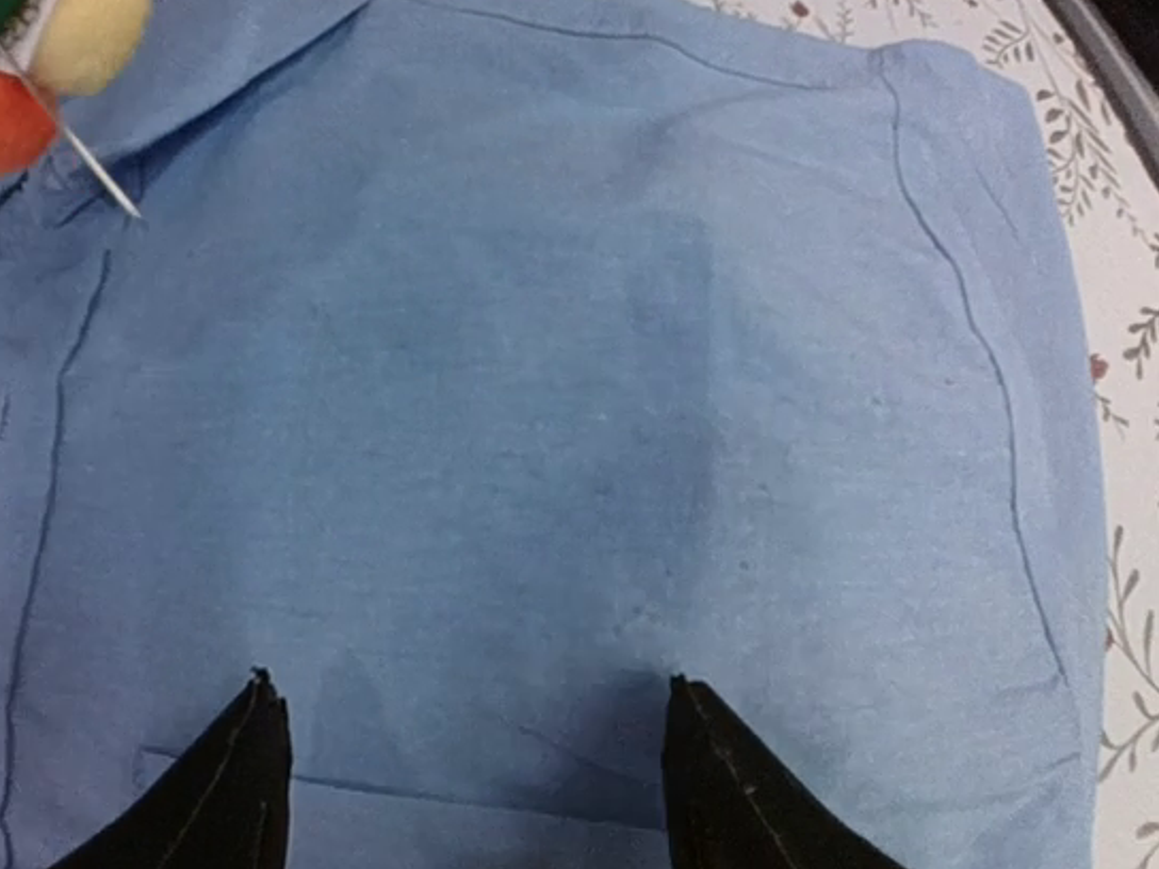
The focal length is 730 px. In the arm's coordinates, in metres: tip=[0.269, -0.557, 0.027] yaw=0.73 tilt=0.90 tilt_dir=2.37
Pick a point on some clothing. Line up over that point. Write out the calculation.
Clothing: at (554, 350)
Going straight down, the gripper lands at: (483, 714)
Gap right in the image ≈ 0.014 m
Gap up in the image ≈ 0.062 m
Image right, in the arm's axes = (cos(yaw), sin(yaw)) = (cos(0.73), sin(0.73)) = (0.745, 0.667)
Image up, in the arm's axes = (-sin(yaw), cos(yaw)) = (-0.667, 0.745)
Move = gap right × image right + gap up × image up = 0.014 × (0.745, 0.667) + 0.062 × (-0.667, 0.745) = (-0.031, 0.056) m
New position = tip + move = (0.269, -0.557) + (-0.031, 0.056) = (0.238, -0.501) m
Length of the move = √((-0.031)² + 0.056²) = 0.064 m
Lined up already (within 0.02 m)? 0.064 ≥ 0.02, so no
